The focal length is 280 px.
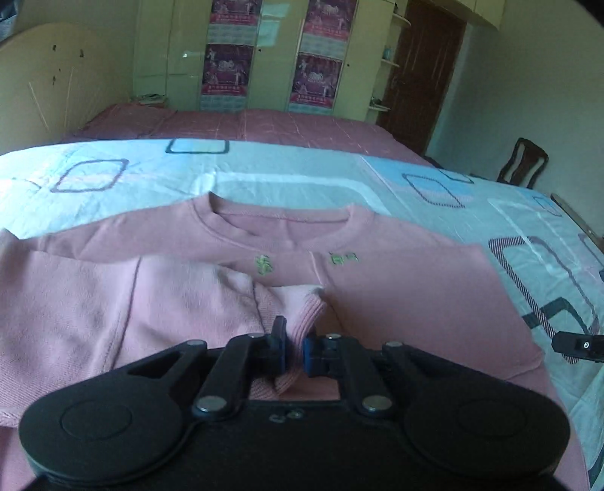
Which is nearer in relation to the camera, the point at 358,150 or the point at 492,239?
the point at 492,239

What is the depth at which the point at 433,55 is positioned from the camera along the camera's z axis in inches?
91.28

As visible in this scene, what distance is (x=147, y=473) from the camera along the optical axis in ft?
0.114

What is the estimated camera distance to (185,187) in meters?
0.327

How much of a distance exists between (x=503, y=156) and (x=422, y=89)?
1.231 meters

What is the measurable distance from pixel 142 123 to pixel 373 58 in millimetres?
1967

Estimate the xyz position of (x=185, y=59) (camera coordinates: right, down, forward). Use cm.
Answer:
(-88.4, -157.7, 171.2)

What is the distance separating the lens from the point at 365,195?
0.391 metres

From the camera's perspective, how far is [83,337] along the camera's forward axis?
150 millimetres

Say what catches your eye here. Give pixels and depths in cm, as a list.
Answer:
- green embroidery (264, 264): 24.3 cm
- dark door (423, 71): 245.7 cm
- pink cover (245, 124): 138.8 cm
- pink sleeve cuff (302, 314): 14.5 cm
- small pink sweater (396, 286): 25.2 cm
- chair (522, 159): 182.2 cm

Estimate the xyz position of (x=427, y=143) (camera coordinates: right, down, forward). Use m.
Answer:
(1.689, -1.452, 3.135)

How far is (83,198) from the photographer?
0.890ft

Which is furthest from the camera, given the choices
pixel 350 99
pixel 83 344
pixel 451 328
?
pixel 350 99

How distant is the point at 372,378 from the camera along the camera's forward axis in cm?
7.1

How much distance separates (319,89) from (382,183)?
6.978 ft

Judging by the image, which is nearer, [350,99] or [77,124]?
[77,124]

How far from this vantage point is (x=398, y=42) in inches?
86.90

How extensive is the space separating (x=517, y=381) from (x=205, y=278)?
28.7cm
